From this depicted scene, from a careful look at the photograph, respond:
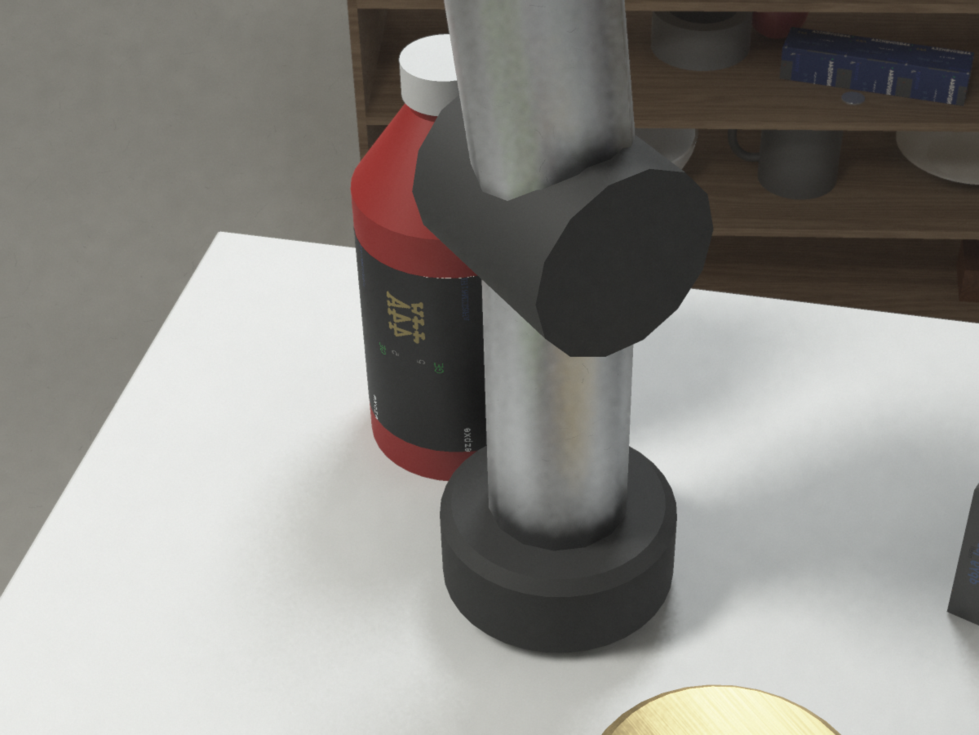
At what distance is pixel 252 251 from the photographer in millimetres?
741

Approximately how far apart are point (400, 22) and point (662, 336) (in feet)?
4.262

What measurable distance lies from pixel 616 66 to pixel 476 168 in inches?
2.04

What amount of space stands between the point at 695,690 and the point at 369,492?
16.6 centimetres

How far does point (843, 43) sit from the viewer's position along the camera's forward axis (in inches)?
70.44

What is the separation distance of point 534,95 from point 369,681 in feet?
0.707

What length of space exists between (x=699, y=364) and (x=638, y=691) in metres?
0.167

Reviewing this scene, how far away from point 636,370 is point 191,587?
19.7 centimetres

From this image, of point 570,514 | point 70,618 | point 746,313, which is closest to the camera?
point 570,514

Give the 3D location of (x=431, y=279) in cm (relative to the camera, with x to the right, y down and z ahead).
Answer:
(-1.9, -2.9, 57.0)

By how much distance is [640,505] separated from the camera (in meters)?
0.569

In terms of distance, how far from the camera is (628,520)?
0.563 metres

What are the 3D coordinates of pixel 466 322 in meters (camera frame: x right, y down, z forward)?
(-0.008, -0.015, 0.581)

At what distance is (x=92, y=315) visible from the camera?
219.7 centimetres

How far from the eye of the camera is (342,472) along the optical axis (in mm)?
634

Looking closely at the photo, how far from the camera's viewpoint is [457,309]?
577mm

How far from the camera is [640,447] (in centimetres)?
64.1

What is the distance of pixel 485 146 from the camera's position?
46.1 centimetres

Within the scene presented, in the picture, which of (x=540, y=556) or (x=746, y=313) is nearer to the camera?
(x=540, y=556)

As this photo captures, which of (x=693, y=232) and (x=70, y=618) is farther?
(x=70, y=618)

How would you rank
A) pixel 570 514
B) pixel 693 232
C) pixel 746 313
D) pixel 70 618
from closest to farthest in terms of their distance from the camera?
pixel 693 232 → pixel 570 514 → pixel 70 618 → pixel 746 313

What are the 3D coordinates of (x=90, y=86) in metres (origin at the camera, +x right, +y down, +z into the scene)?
(-0.614, -0.433, 2.634)
